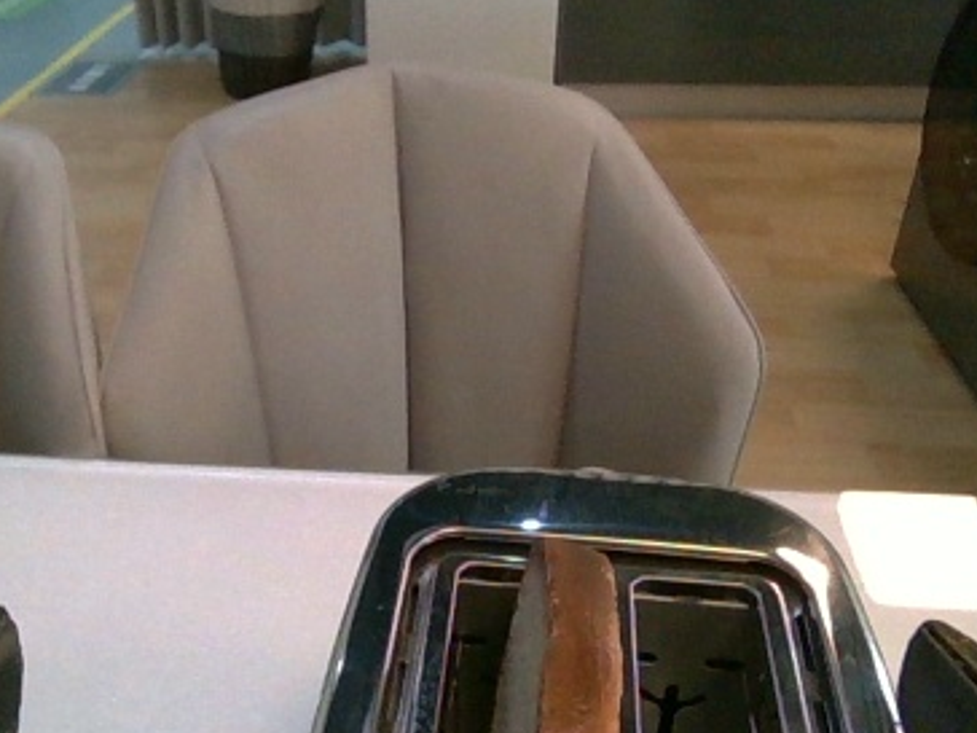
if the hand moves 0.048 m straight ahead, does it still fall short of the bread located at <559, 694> yes
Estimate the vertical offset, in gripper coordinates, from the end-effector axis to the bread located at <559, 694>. 0.100 m down
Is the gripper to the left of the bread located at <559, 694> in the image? yes
